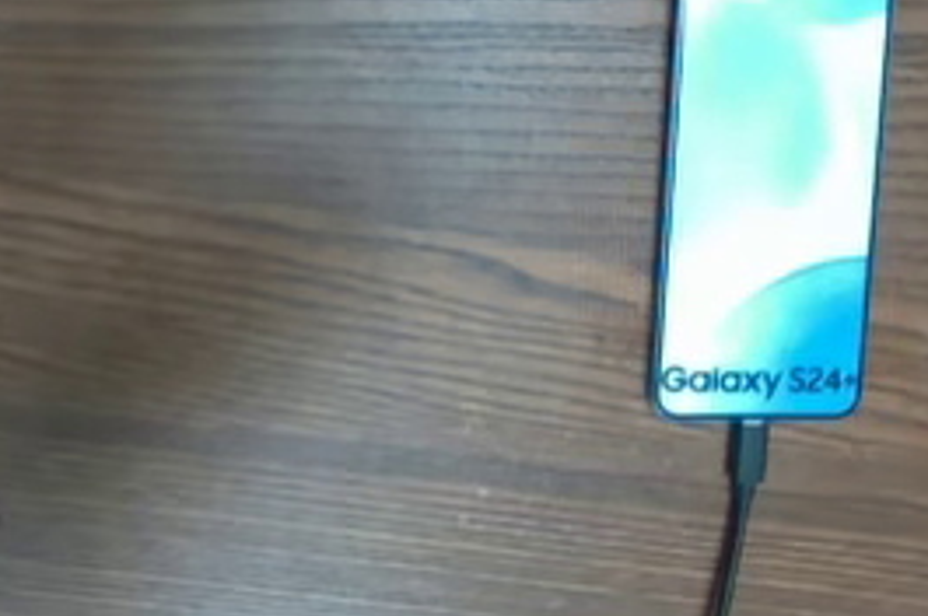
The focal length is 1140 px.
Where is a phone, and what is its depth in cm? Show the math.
Pixel: (775, 190)
Endpoints: (666, 180), (876, 194)
Span in the image = sqrt((876 - 666)^2 + (194 - 180)^2) = 210 px
Real span: about 7.4 cm
Depth = focal length * real span / span in the image = 1140 * 7.4 / 210 = 40.2 cm
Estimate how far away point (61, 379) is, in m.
0.354
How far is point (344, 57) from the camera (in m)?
0.360
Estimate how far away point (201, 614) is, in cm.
36.8
